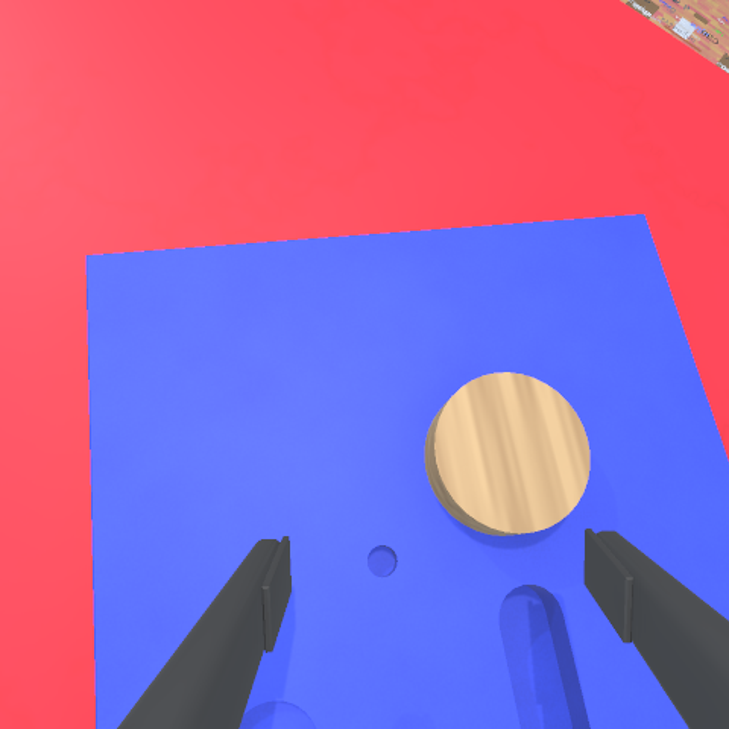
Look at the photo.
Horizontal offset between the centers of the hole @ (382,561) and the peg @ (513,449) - 1.9 inches
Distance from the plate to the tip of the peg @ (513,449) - 0.6 inches
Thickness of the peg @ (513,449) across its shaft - 1.8 inches
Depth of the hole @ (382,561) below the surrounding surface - 0.2 inches
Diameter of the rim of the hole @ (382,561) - 0.3 inches
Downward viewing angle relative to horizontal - 70°
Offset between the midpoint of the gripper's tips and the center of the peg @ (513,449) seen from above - 1.7 inches
